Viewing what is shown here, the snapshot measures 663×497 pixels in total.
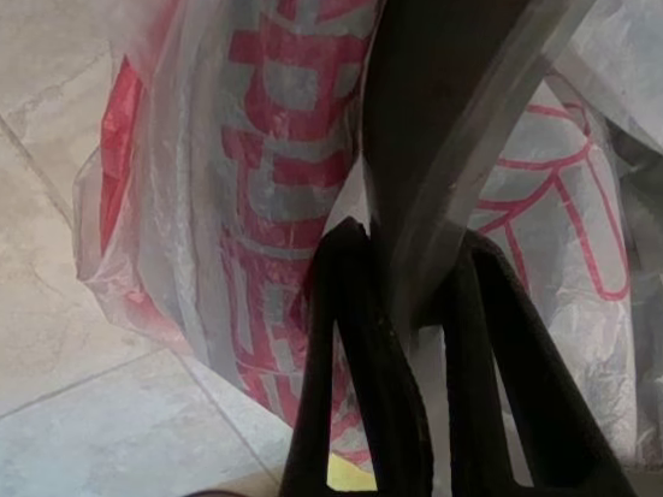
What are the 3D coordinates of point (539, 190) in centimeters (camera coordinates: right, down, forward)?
(4.9, -1.4, 18.4)

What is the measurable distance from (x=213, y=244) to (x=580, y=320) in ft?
0.33

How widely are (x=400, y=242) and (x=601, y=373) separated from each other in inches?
4.19

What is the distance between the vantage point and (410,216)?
4.19 inches

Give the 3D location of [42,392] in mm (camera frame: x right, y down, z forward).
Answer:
(-199, 99, 539)

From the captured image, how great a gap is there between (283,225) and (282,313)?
0.058ft

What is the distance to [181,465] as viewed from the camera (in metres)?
0.66

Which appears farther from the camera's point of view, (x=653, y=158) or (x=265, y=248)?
(x=653, y=158)

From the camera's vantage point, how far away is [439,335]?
115mm

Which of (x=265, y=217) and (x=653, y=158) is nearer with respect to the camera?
(x=265, y=217)

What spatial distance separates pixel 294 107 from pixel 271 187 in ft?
0.05

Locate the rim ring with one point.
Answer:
(484,23)

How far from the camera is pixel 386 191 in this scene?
111mm

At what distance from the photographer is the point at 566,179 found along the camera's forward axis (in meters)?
0.18

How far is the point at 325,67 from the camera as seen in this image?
0.354 feet

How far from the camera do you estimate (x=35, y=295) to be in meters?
0.48

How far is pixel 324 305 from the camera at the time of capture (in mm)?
111
